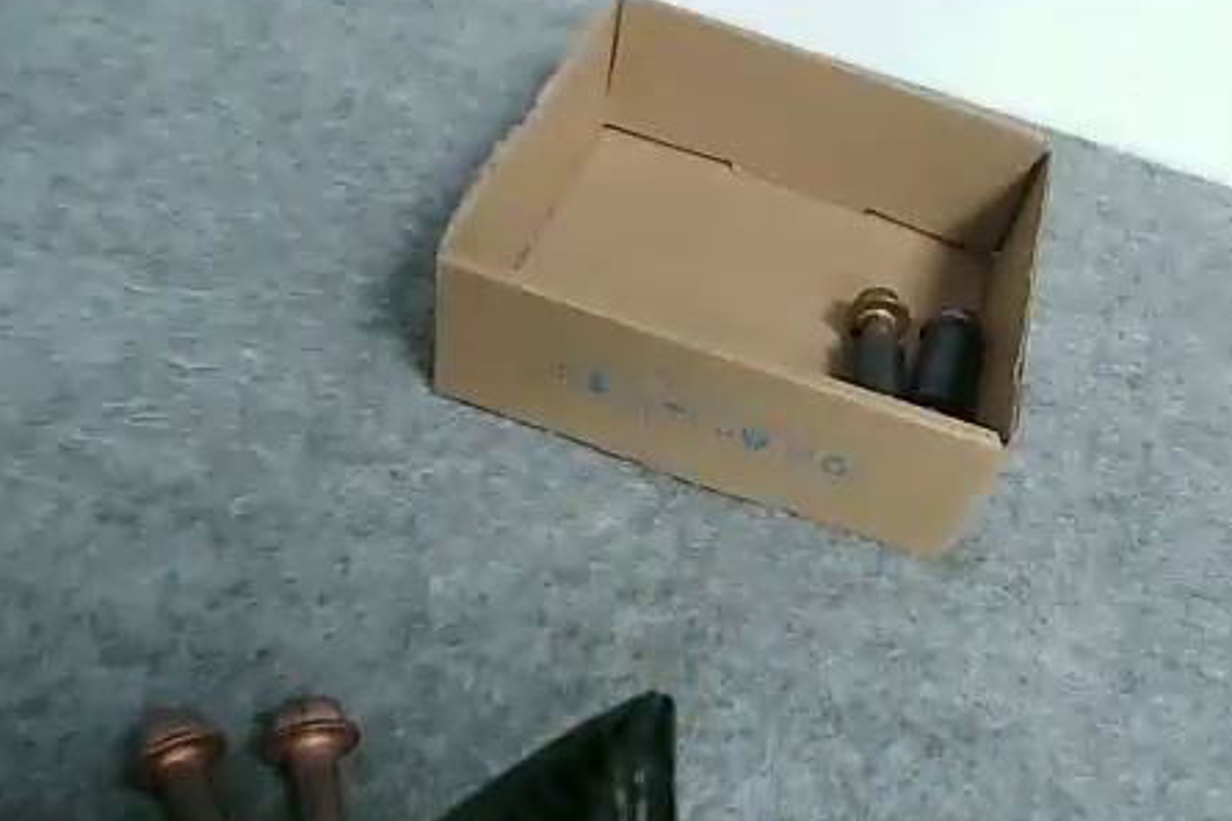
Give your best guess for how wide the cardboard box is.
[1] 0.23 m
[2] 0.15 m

[2] 0.15 m

